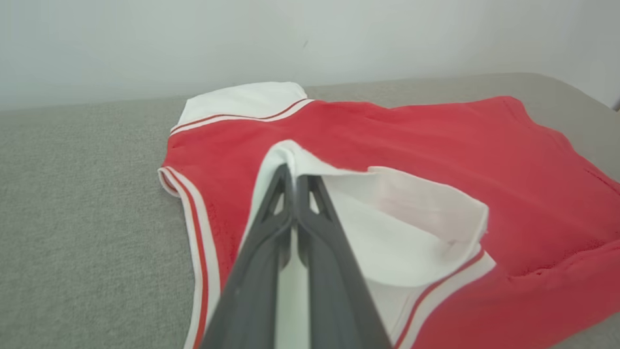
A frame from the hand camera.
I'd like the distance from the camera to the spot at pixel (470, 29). The depth is 63.5 centimetres.
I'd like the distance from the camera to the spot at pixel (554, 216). The depth is 29.6 centimetres.
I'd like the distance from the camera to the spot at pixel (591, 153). The depth is 40.7 centimetres.
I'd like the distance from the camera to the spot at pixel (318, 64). The depth is 55.6 centimetres.
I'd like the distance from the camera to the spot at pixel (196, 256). The depth is 19.9 centimetres.
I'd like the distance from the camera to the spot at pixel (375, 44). The depth is 57.5 centimetres.
